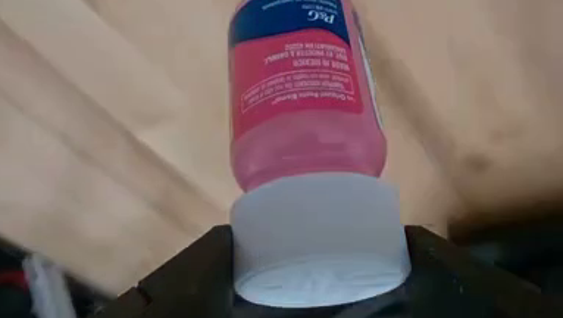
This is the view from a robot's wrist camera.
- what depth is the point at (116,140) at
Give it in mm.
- Maybe 262 millimeters.
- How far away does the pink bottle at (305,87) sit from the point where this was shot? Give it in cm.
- Around 10.2 centimeters.
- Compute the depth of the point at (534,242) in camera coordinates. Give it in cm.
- About 24.9 centimeters.
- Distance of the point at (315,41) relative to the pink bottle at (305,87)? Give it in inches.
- 0.5 inches
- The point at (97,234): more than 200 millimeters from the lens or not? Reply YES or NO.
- YES
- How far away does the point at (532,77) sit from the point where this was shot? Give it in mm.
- Around 193 millimeters.
